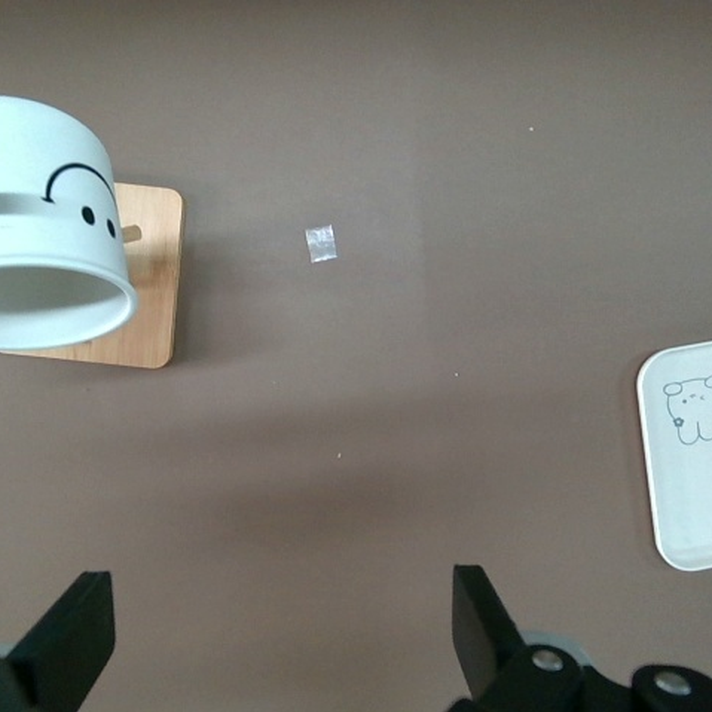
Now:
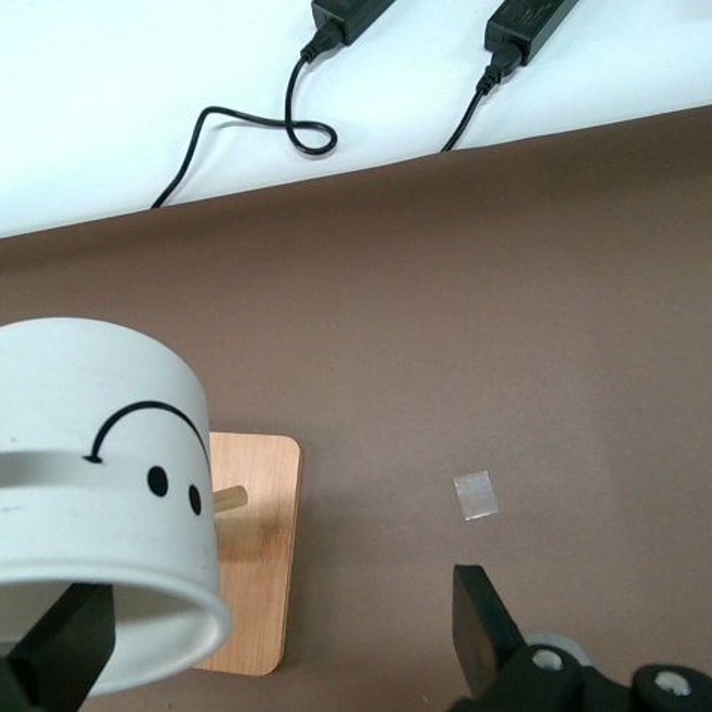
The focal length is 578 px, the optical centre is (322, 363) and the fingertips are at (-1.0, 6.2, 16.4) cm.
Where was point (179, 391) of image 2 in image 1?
[94, 156]
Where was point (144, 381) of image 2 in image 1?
[71, 148]
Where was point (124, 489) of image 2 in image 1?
[69, 219]
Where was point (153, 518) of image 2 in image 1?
[89, 236]
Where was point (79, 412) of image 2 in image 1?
[32, 169]
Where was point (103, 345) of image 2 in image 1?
[38, 120]
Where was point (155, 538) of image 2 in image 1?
[91, 248]
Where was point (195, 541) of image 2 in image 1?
[114, 252]
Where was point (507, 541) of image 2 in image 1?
[340, 279]
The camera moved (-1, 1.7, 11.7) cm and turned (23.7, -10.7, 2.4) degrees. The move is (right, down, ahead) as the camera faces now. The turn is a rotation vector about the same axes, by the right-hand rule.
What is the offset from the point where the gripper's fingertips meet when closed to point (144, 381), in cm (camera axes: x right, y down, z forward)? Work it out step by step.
Same point in image 1: (71, 148)
Lens distortion: too large to triangulate
Estimated depth: about 17.4 cm
Right of the camera = (x - centre x) * depth / focal length = (144 - 322) * 17.4 / 578 = -5.4 cm
Down from the camera = (y - centre y) * depth / focal length = (381 - 363) * 17.4 / 578 = 0.5 cm
From the fingertips = (right, down, depth) - fingertips = (-5.4, 0.5, 17.4) - (-1.0, 6.2, 16.4) = (-4.4, -5.7, 1.0) cm
Between the fingers? no
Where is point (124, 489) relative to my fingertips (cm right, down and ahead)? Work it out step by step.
Same point in image 1: (69, 219)
Lens distortion: small
With the camera's turn undone = (69, 219) rotated by (-23.7, 10.7, -2.4) degrees = (192, 472)
Shift in x = 192 - 124 = 68 px
Pixels from centre = 192 - 322 = -130 px
Depth = (focal length * move right - pixels from centre * move ahead) / shift = (578 * (-1) - (-130) * 11.7) / 68 = (-578 - (-1521)) / 68 = 943 / 68 = 13.9 cm
Right of the camera = (x - centre x) * depth / focal length = (124 - 322) * 13.9 / 578 = -4.8 cm
Down from the camera = (y - centre y) * depth / focal length = (489 - 363) * 13.9 / 578 = 3.0 cm
From the fingertips = (right, down, depth) - fingertips = (-4.8, 3.0, 13.9) - (-1.0, 6.2, 16.4) = (-3.8, -3.2, -2.5) cm
Between the fingers? no
